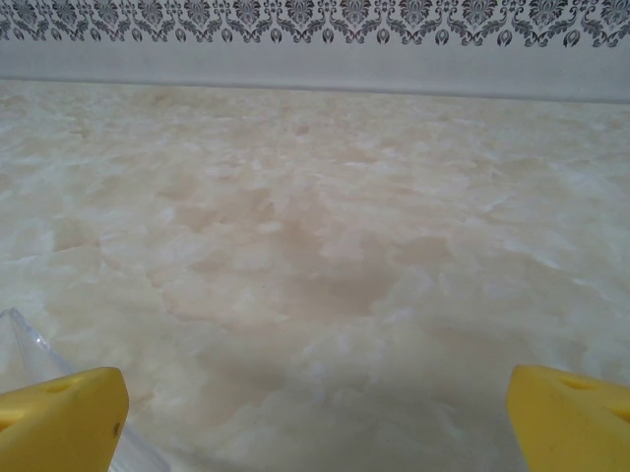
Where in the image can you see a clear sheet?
[25,344]

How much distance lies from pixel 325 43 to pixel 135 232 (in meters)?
0.280

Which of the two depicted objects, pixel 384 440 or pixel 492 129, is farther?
pixel 492 129

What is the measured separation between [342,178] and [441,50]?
0.196 m

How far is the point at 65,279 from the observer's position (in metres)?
0.248

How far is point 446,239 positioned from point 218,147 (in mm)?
214

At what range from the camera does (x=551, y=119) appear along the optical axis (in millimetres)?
346

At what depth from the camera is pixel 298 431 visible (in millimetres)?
173

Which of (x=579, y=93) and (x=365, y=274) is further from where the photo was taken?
(x=579, y=93)

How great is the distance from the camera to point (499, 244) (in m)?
0.243

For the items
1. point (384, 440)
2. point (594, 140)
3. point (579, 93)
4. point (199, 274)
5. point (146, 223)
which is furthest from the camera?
point (579, 93)

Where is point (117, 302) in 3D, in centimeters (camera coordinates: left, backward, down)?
(11.9, -23.2, 3.7)

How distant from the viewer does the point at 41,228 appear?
286 mm

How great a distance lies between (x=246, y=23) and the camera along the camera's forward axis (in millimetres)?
415

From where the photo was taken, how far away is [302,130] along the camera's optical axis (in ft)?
1.175

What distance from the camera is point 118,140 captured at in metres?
0.371

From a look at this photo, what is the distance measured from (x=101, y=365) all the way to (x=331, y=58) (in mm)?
363

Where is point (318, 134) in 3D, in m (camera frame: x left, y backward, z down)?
(-0.003, -0.352, -0.096)
